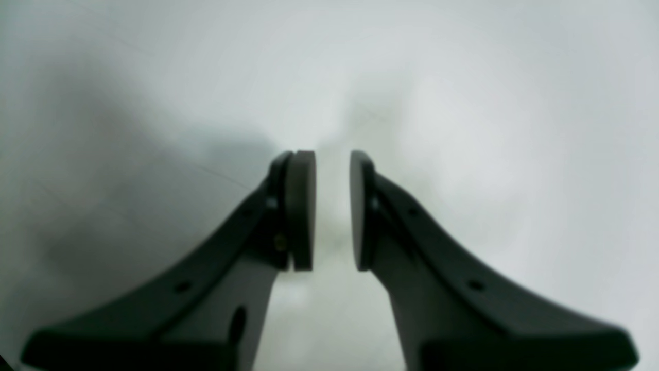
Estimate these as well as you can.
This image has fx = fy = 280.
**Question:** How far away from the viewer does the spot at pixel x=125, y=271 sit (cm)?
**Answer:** Approximately 16.2 cm.

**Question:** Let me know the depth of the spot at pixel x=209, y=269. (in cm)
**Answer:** The spot at pixel x=209, y=269 sits about 6.2 cm away.

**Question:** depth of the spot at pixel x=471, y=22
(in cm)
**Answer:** I'd say 20.2 cm.

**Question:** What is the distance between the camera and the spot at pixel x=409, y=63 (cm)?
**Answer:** Looks like 19.4 cm.

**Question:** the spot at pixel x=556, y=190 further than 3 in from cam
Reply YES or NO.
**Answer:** YES

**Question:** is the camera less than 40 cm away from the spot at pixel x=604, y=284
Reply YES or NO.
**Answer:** YES

